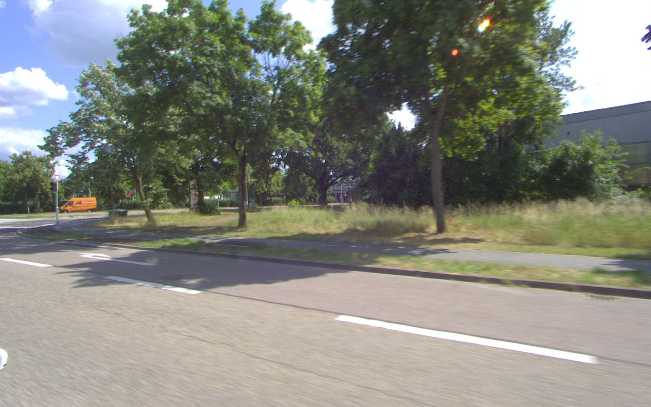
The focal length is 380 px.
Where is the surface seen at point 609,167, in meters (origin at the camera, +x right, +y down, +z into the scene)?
(18.27, -2.25, 23.50)

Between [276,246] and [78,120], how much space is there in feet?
56.2

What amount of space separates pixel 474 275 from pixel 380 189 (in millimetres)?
24298

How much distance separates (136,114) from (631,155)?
32637mm

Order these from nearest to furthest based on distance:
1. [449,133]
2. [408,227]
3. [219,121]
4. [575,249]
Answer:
[575,249], [449,133], [408,227], [219,121]

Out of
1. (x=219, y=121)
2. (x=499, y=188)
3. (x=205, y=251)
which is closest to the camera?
(x=205, y=251)

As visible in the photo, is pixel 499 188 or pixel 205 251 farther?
pixel 499 188

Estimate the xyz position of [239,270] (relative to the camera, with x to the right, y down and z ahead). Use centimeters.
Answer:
(-208, 155, 921)

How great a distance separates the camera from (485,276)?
758cm

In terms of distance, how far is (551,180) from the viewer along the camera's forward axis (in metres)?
25.1

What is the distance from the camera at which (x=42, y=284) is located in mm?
7763

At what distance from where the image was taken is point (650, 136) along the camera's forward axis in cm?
3071

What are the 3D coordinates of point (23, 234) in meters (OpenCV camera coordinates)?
(-15.94, 1.59, 20.70)

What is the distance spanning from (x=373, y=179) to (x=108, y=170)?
19.3 m

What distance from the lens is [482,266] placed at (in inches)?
333

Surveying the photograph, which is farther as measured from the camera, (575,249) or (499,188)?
(499,188)

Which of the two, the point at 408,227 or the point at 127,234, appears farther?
the point at 127,234

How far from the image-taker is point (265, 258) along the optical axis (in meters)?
10.6

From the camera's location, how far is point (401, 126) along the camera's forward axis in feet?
105

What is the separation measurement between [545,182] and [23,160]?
2913 inches

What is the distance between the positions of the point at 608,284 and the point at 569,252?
12.2 ft

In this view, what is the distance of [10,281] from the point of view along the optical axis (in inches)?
316

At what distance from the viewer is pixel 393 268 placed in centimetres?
849
